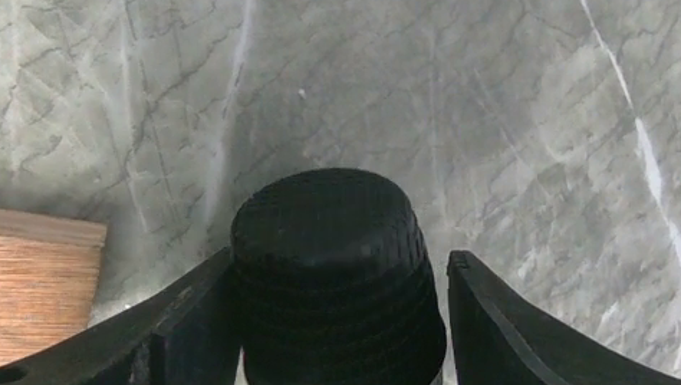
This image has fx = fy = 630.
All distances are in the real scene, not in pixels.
Query: Please compute the straight-line distance between pixel 39,152 and pixel 91,285.
Result: Between pixel 39,152 and pixel 91,285, the distance is 3.0cm.
Query: At what distance from the camera does pixel 482,145 appear?
Result: The camera is separated from pixel 482,145 by 16.9cm.
Query: What distance separates pixel 161,312 from pixel 482,91?
Result: As the crow flies, pixel 161,312 to pixel 482,91 is 10.1cm.
Query: Between pixel 161,312 and pixel 482,91, what's closest to the camera?
Result: Checking pixel 161,312 against pixel 482,91, the one with less depth is pixel 161,312.
Query: Can you tell how far pixel 91,285 is from the camera?
Result: The camera's distance to pixel 91,285 comes out to 13.4cm.
Query: Of pixel 550,89 and pixel 401,342, which one is farther from the camera?
Result: Out of pixel 401,342 and pixel 550,89, the one further from the camera is pixel 550,89.
